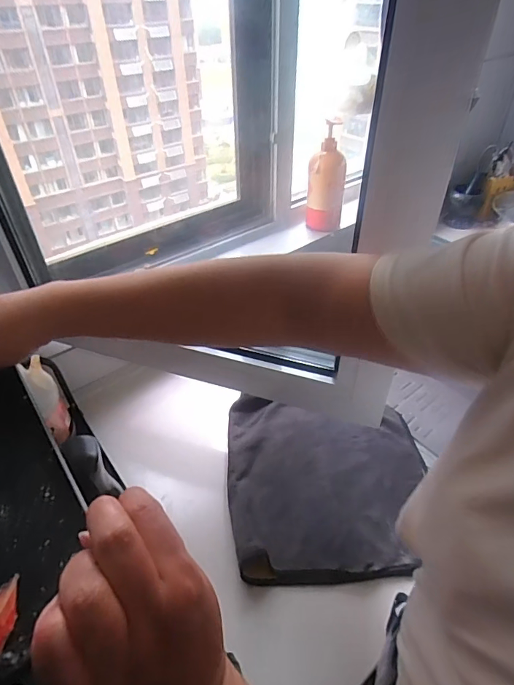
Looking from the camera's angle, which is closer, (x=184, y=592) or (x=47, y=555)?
(x=184, y=592)

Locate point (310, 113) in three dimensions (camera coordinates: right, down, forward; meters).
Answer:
(0.148, -0.632, 1.132)

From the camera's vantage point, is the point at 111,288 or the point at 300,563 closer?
the point at 111,288

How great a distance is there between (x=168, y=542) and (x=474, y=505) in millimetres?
170

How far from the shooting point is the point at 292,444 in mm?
703

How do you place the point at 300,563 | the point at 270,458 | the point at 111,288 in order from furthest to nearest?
the point at 270,458 > the point at 300,563 > the point at 111,288

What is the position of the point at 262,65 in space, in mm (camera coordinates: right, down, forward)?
(11, -497, 732)

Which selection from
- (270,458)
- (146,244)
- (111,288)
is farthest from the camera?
(146,244)

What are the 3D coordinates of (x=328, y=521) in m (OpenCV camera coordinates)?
(0.103, 0.257, 0.612)

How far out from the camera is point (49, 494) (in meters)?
0.302

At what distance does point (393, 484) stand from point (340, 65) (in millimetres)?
931

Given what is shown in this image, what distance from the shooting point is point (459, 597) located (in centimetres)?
23.6

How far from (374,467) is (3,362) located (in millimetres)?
543

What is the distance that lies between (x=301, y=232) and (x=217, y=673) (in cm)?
93.9

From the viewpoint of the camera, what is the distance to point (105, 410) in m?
0.892

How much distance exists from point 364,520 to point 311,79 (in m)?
0.994

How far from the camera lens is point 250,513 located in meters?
0.600

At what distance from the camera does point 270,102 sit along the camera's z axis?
0.831m

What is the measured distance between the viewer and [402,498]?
0.635 metres

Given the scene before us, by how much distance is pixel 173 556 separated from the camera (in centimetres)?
20.9

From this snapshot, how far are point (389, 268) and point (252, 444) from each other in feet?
1.532

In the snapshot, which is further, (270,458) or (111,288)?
(270,458)

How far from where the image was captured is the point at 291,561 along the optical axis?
56.7 centimetres
